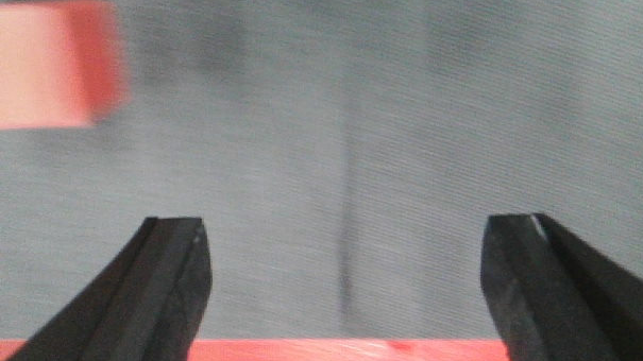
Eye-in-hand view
What forward distance along the gripper's axis separates the fingertips from the magnetic block (inches)? Return JSON.
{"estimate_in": 1.6}
Based on the wrist camera, what up or down move of the end effector aligns it with the magnetic block (inches)? Return JSON. Count up as positive.
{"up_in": 1.2}
how far left or right do the fingers have to go to be in line with the magnetic block
In inches, please. Return JSON. Positive means right.
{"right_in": -3.1}
